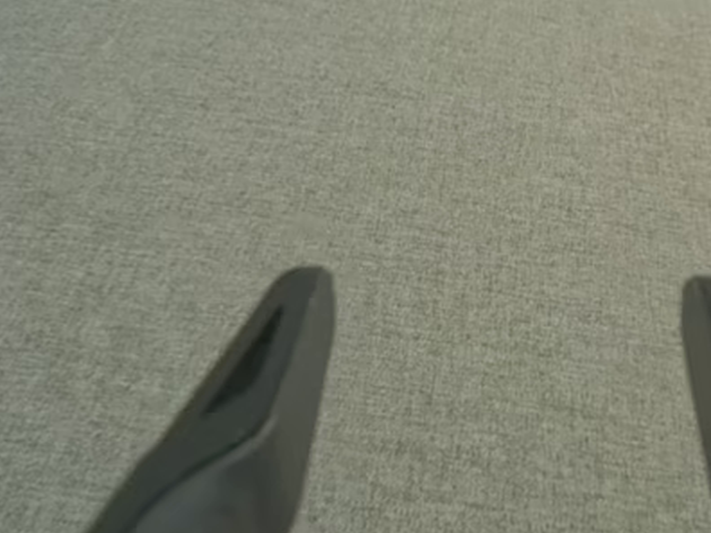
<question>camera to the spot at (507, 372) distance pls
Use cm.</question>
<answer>The depth is 21.2 centimetres.</answer>
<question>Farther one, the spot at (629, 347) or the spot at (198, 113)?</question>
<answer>My answer is the spot at (198, 113).</answer>
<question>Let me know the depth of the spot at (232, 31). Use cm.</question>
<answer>The spot at (232, 31) sits about 31.4 centimetres away.</answer>
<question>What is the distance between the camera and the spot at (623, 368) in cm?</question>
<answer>Somewhere near 21.3 centimetres.</answer>
